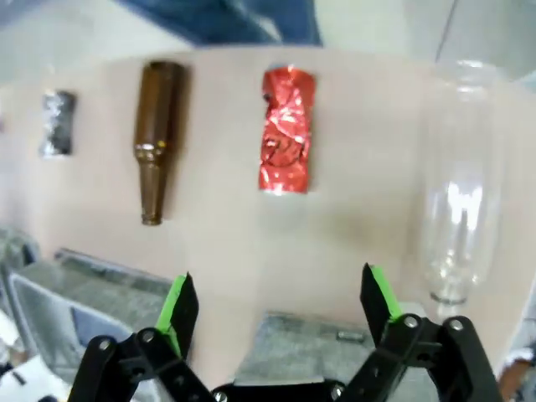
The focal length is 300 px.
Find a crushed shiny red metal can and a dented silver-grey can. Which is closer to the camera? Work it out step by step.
Crushed shiny red metal can: pixel (287, 129), depth ≈ 27.7 cm
Dented silver-grey can: pixel (56, 123), depth ≈ 37.0 cm
Depths: 27.7 < 37.0
Closer to the camera: crushed shiny red metal can
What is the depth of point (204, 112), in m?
0.342
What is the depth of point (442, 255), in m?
0.291
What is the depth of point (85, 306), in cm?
29.9
